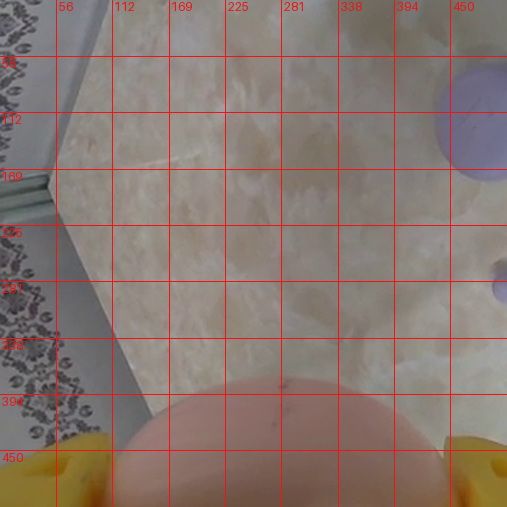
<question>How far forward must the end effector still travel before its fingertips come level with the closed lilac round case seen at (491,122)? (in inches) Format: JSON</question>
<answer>{"estimate_in": 7}</answer>
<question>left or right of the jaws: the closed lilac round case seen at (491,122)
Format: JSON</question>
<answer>{"estimate": "right"}</answer>
